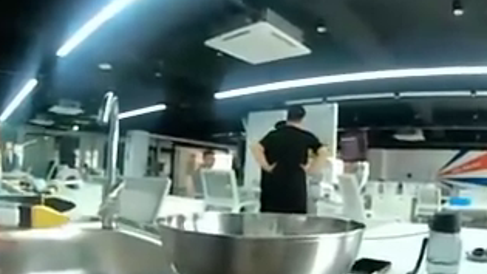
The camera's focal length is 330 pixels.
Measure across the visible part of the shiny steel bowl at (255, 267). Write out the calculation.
Real span: about 14.7 cm
Opposite edges: (172, 265), (349, 270)
Apparent span = sqrt((349 - 172)^2 + (270 - 265)^2) = 177 px
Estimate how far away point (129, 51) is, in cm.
368.0
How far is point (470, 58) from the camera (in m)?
3.306
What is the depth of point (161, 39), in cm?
344.5
